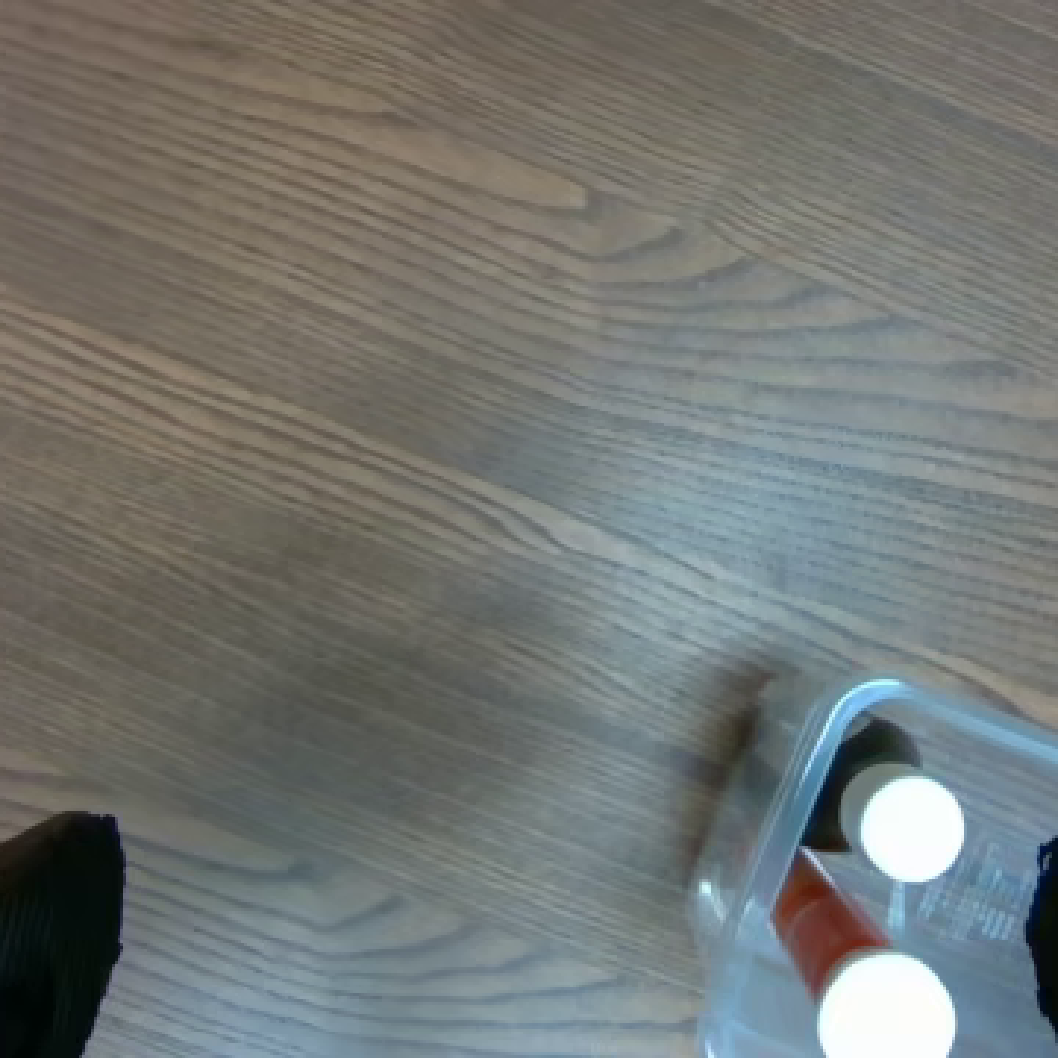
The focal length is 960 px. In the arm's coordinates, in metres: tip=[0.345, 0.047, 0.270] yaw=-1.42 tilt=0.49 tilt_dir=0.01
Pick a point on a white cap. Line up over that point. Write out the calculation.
White cap: at (886, 1009)
Going straight down, the gripper lands at: (517, 641)
Offset right in the image ≈ 0.091 m
Offset up in the image ≈ -0.081 m
Image right, in the arm's axes = (cos(yaw), sin(yaw)) = (cos(-1.42), sin(-1.42)) = (0.150, -0.989)
Image up, in the arm's axes = (-sin(yaw), cos(yaw)) = (0.989, 0.150)
Move = offset right × image right + offset up × image up = 0.091 × (0.150, -0.989) + (-0.081) × (0.989, 0.150) = (-0.066, -0.102) m
Goal = tip + move = (0.345, 0.047) + (-0.066, -0.102) = (0.279, -0.055) m
Length of the move = √((-0.066)² + (-0.102)²) = 0.121 m
Lined up before moving (within 0.02 m)? 0.121 ≥ 0.02, so no
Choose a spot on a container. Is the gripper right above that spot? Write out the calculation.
Container: at (1035, 789)
Going straight down, the gripper lands at: (517, 641)
Offset right in the image ≈ 0.210 m
Offset up in the image ≈ -0.058 m
Image right, in the arm's axes = (cos(yaw), sin(yaw)) = (cos(-1.42), sin(-1.42)) = (0.150, -0.989)
Image up, in the arm's axes = (-sin(yaw), cos(yaw)) = (0.989, 0.150)
Move = offset right × image right + offset up × image up = 0.210 × (0.150, -0.989) + (-0.058) × (0.989, 0.150) = (-0.026, -0.216) m
Goal = tip + move = (0.345, 0.047) + (-0.026, -0.216) = (0.319, -0.169) m
Length of the move = √((-0.026)² + (-0.216)²) = 0.218 m
Lined up (within 0.02 m)? 0.218 ≥ 0.02, so no
